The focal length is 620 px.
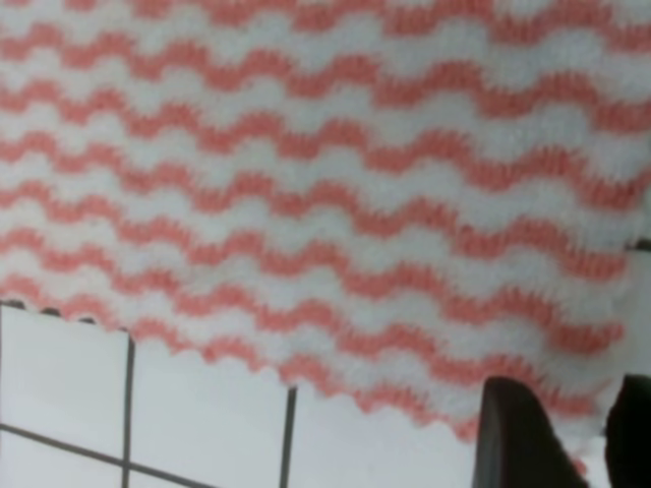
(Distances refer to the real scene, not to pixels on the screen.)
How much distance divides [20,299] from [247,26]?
0.343 ft

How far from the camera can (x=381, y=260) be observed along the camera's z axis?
14.3cm

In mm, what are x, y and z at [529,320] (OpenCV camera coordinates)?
(46, 12, 133)

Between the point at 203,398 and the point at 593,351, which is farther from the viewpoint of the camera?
the point at 203,398

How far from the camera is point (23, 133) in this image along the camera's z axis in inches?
6.94

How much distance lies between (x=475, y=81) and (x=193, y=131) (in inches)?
2.73

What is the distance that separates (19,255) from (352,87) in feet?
0.359

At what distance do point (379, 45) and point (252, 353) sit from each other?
8.1 cm

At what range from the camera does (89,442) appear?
18.7cm

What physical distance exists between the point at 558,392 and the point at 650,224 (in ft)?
0.129

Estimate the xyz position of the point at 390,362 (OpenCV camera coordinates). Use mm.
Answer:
(18, 23, 145)

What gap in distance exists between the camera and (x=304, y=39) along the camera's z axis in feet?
0.473

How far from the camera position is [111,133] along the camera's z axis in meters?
0.165

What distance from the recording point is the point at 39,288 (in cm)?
18.2

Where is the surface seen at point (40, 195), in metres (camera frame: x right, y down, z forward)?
(-0.077, -0.019, 0.176)

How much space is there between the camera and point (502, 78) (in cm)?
13.0

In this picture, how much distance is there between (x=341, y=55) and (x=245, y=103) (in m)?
0.026

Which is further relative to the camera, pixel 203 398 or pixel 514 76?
pixel 203 398

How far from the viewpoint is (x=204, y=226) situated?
0.159 metres

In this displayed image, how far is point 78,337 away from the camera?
0.598 feet
